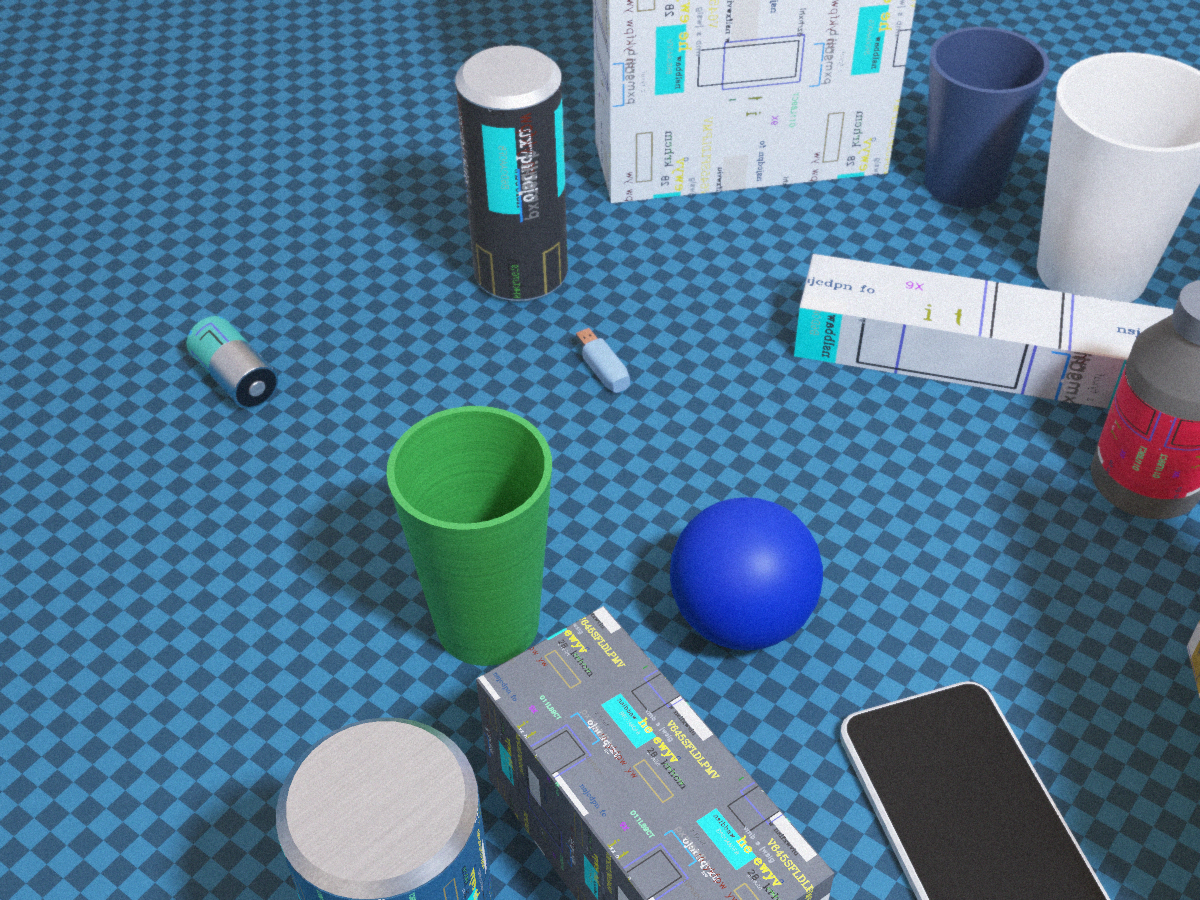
The can at x=514, y=170 is at a depth of 754 mm.
The estimated distance from the cup at x=979, y=117 to the can at x=514, y=170 is 265 mm.
Measured from the camera, the battery at x=232, y=362 is 759 mm away.
The cup at x=979, y=117 lies at roughly 820 mm from the camera.
The photo places the spot at x=8, y=673 at a depth of 663 mm.
The spot at x=355, y=754 has a depth from the camera of 493 mm.
The spot at x=860, y=326 lies at roughly 765 mm from the camera.
Between the spot at x=714, y=606 and the spot at x=571, y=174, the nearer to the camera turns out to be the spot at x=714, y=606.
